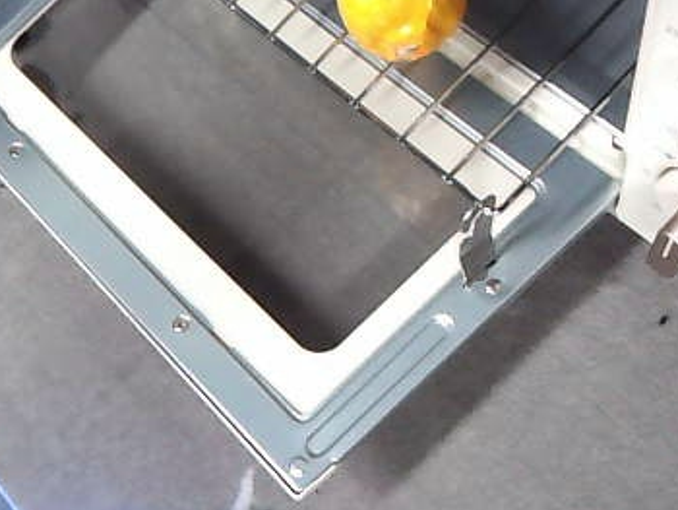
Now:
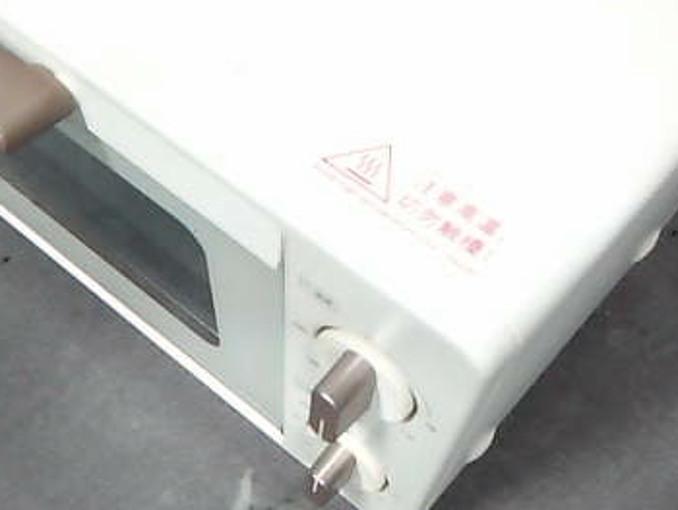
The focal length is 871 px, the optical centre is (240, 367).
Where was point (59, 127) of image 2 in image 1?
out of view
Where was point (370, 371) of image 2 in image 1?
out of view
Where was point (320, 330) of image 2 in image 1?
out of view
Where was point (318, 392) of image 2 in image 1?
out of view
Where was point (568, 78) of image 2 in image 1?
out of view
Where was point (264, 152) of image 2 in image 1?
out of view
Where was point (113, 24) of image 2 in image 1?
out of view
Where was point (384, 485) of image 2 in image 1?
out of view
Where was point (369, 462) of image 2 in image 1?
out of view
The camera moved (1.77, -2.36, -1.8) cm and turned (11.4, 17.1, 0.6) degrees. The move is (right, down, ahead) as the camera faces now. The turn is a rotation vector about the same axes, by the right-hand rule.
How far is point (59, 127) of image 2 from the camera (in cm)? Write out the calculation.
In image 1: out of view, so can't triangulate
Depth ≈ 28.0 cm
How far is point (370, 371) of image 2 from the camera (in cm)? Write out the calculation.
In image 1: out of view, so can't triangulate
Depth ≈ 24.0 cm
